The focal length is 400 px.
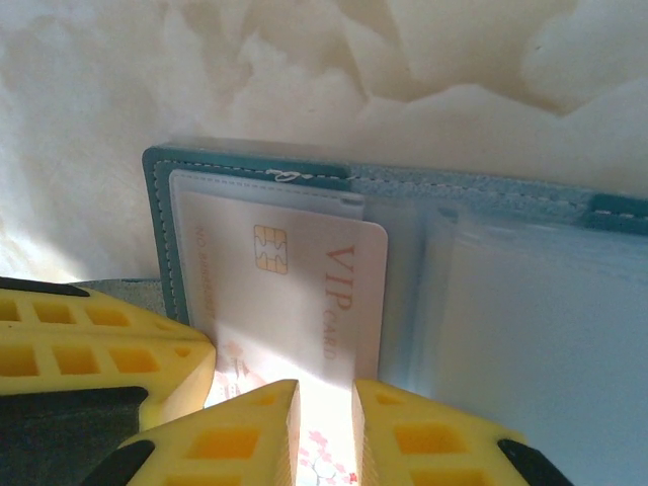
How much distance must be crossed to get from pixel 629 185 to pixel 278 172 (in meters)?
0.07

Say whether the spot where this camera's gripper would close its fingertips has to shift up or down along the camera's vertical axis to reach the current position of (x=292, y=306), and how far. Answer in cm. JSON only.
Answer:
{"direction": "up", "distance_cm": 2.1}

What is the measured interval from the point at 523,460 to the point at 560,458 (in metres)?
0.03

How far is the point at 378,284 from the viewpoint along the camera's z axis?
0.08m

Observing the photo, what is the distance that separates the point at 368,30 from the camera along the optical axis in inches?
2.88

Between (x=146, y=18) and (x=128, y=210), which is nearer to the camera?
(x=146, y=18)

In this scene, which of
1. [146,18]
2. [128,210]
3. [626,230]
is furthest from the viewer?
[128,210]

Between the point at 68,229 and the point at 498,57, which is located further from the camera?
the point at 68,229

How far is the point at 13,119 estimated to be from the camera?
12.6 centimetres

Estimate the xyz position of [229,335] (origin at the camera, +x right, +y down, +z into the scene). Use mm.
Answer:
(-26, 24, 110)

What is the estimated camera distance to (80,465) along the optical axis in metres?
0.07

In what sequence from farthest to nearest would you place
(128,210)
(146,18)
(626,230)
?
(128,210) > (146,18) > (626,230)

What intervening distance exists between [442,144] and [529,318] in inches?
1.48

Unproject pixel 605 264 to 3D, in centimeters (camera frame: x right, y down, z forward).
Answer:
(4.9, 0.3, 6.9)

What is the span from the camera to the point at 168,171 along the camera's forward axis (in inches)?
3.96

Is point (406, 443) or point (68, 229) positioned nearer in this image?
point (406, 443)

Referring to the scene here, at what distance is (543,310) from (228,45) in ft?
0.28

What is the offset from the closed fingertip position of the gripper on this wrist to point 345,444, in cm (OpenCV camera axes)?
(0.5, 1.7, 1.2)

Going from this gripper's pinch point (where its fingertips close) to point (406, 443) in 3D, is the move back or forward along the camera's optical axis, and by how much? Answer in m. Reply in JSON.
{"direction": "back", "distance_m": 0.022}

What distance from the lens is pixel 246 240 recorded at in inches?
3.73

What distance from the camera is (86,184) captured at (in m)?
0.12

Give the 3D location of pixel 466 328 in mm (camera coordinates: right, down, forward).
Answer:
(29, 17, 82)

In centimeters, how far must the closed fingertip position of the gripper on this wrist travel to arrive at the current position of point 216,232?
4.8

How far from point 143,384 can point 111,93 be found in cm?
7.5

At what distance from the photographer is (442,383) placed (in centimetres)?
8.7

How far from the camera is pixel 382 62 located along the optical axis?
0.07 meters
